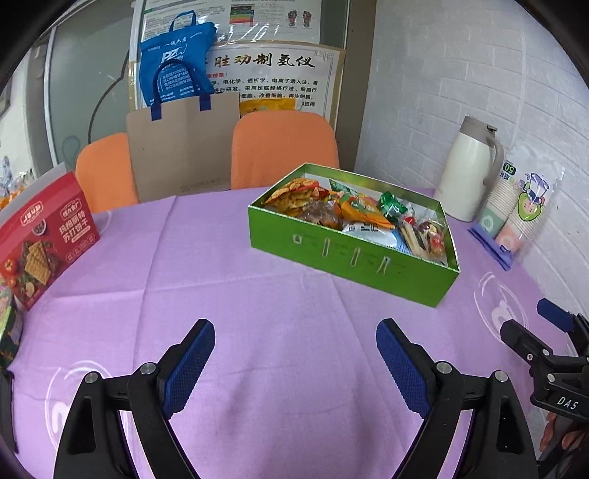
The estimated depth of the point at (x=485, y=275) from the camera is 0.307 metres.
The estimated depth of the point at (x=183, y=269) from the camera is 0.285 metres.
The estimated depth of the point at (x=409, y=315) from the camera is 0.253 metres.
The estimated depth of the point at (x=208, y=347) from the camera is 0.092 metres.
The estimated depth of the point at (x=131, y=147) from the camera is 0.576 metres.
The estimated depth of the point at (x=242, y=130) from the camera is 0.610 metres.
